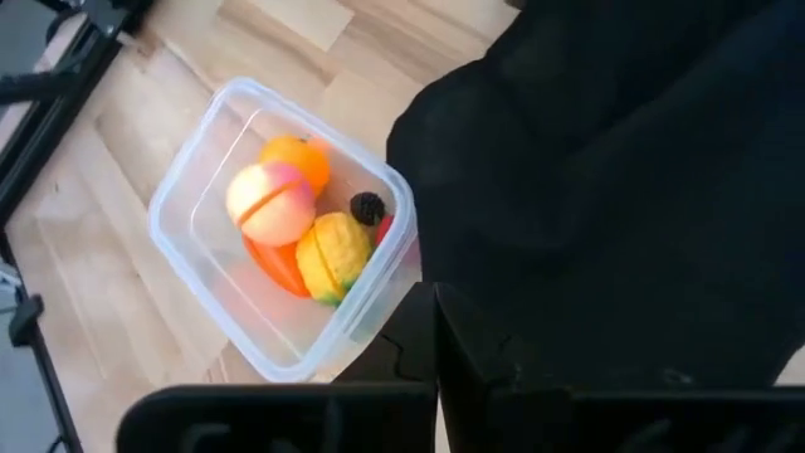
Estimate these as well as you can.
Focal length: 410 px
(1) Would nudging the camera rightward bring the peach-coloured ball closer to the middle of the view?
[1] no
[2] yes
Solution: [1]
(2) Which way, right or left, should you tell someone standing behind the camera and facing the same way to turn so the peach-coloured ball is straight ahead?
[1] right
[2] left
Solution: [2]
